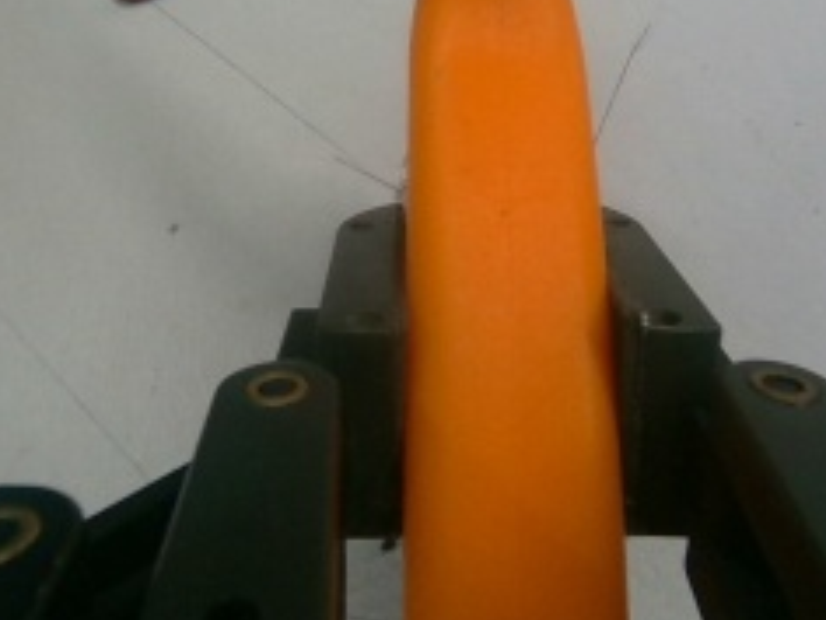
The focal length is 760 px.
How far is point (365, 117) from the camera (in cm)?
21.9
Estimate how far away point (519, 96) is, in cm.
9.4
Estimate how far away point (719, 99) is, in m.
0.224
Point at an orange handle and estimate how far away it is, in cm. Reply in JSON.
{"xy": [516, 579], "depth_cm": 7.1}
